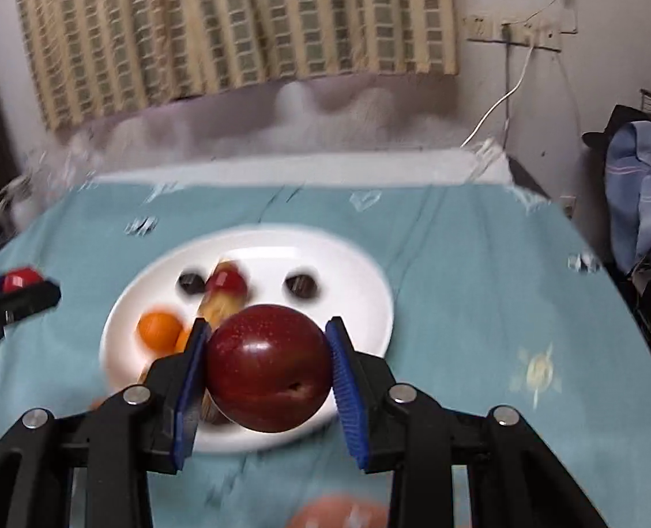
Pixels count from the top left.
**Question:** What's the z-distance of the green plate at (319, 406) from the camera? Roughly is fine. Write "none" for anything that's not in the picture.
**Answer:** none

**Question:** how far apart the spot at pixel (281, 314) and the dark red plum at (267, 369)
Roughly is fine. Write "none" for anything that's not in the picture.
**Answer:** 2 centimeters

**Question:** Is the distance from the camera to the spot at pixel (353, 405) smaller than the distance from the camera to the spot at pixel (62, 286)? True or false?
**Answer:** True

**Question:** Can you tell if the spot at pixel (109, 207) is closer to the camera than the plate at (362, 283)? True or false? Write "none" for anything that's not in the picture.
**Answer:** False

